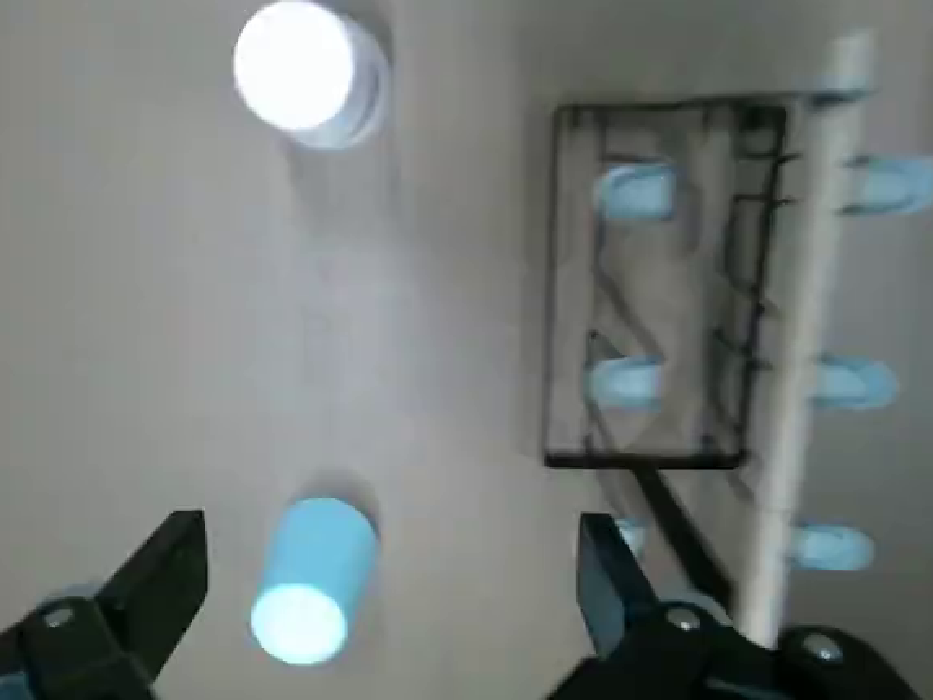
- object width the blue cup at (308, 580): 65 millimeters
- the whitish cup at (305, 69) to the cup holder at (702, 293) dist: 270 millimeters
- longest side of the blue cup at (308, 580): 104 millimeters
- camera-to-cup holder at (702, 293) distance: 394 millimeters
